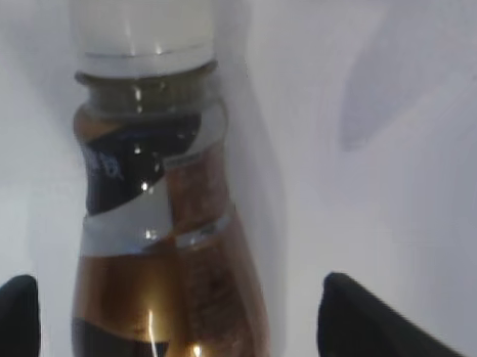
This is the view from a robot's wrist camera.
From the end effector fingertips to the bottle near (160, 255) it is 1.5 cm.
